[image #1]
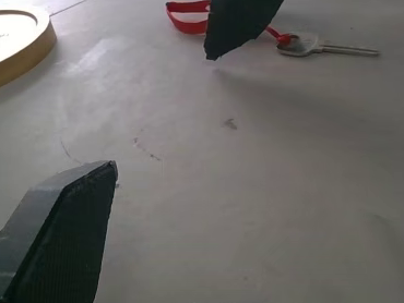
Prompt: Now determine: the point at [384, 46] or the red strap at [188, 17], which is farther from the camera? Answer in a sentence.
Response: Between the point at [384, 46] and the red strap at [188, 17], the object deeper in the scene is the red strap at [188, 17].

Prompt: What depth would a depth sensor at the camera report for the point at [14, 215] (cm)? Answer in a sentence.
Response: The z-distance from the camera to the point at [14, 215] is 6.9 cm.

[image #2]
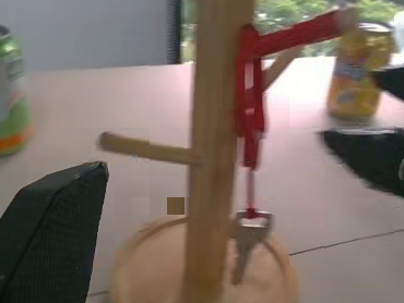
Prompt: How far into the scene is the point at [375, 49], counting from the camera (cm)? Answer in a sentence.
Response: From the viewpoint of this photo, the point at [375, 49] is 48.4 cm away.

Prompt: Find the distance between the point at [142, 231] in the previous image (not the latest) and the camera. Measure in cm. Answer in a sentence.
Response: Seen from the camera, the point at [142, 231] in the previous image (not the latest) lies at a depth of 14.6 cm.

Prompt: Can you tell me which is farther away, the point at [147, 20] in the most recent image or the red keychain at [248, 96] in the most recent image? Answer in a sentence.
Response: From the camera's viewpoint, the farther of the point at [147, 20] in the most recent image and the red keychain at [248, 96] in the most recent image is the point at [147, 20] in the most recent image.

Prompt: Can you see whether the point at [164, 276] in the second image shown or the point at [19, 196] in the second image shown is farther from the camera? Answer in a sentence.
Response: Depth comparison of the point at [164, 276] in the second image shown and the point at [19, 196] in the second image shown: the farther is the point at [164, 276] in the second image shown.

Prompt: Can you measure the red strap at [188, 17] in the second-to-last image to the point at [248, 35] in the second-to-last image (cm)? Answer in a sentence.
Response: The estimated distance from the point at [248, 35] in the second-to-last image to the red strap at [188, 17] in the second-to-last image is 7.9 cm.

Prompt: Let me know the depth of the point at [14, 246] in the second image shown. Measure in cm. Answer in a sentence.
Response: The z-distance from the camera to the point at [14, 246] in the second image shown is 6.5 cm.

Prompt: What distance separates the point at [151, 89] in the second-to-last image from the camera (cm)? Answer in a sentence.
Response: The point at [151, 89] in the second-to-last image has a depth from the camera of 22.2 cm.

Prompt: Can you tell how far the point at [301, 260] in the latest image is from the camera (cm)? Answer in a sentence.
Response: Looking through the camera, the point at [301, 260] in the latest image is about 33.0 cm away.

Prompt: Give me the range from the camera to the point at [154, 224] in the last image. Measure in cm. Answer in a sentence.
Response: Measured from the camera, the point at [154, 224] in the last image is 33.3 cm away.

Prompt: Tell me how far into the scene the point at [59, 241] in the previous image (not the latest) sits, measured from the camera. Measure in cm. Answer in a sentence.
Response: The point at [59, 241] in the previous image (not the latest) is at a depth of 7.0 cm.

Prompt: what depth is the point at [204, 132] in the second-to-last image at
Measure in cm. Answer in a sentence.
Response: The point at [204, 132] in the second-to-last image lies at roughly 18.5 cm from the camera.

